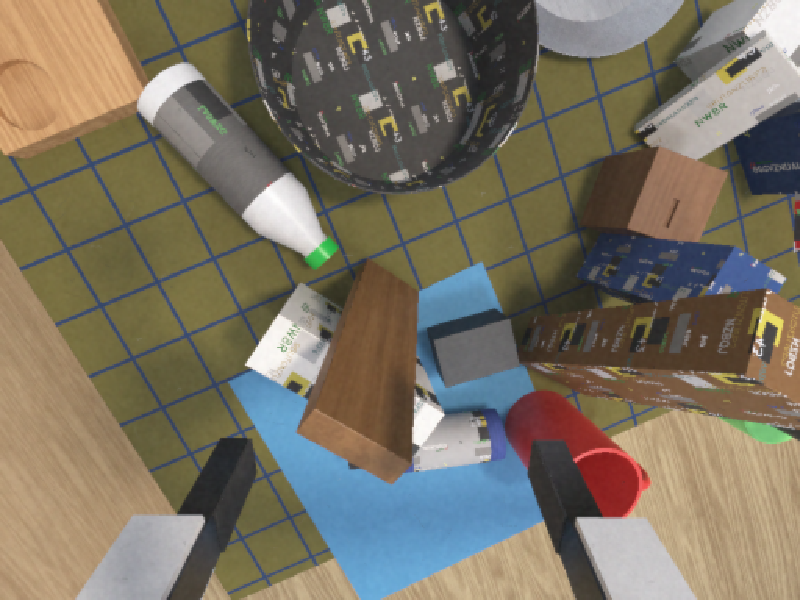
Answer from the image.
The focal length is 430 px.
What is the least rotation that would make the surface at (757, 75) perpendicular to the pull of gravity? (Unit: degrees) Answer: about 49°
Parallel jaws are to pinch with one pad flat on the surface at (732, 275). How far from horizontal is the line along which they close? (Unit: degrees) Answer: about 90°
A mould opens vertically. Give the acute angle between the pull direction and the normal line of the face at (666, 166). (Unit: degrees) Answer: about 0°
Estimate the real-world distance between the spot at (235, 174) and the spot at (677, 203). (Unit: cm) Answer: about 35.5 cm
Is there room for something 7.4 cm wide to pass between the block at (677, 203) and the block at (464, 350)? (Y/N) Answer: Y
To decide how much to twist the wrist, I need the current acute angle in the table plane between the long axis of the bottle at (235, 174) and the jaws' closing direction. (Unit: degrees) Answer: about 48°
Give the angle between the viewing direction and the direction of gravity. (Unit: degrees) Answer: about 14°
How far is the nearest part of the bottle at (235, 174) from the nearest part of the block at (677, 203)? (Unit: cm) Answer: about 23.5 cm
